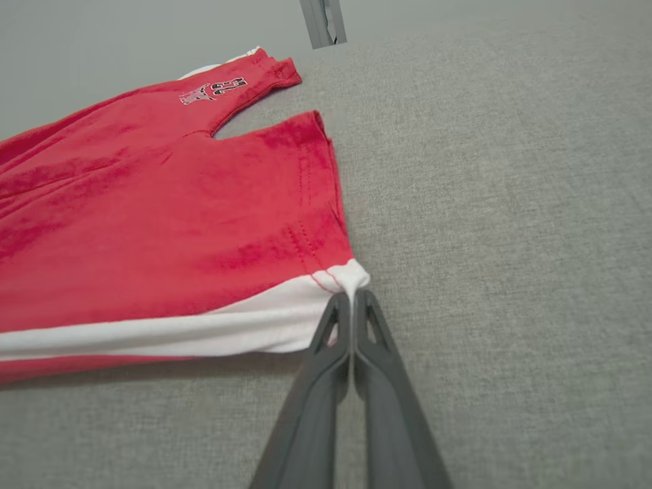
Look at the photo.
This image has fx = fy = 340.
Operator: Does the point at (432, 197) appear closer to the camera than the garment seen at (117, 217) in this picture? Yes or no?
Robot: Yes.
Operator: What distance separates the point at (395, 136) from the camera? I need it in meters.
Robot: 0.192 meters.
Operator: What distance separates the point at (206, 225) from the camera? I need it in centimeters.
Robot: 16.0 centimeters.
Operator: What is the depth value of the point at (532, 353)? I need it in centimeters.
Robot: 9.9 centimeters.
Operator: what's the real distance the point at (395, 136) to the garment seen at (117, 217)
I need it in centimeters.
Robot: 15.8 centimeters.
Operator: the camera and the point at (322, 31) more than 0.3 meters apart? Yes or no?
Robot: Yes.
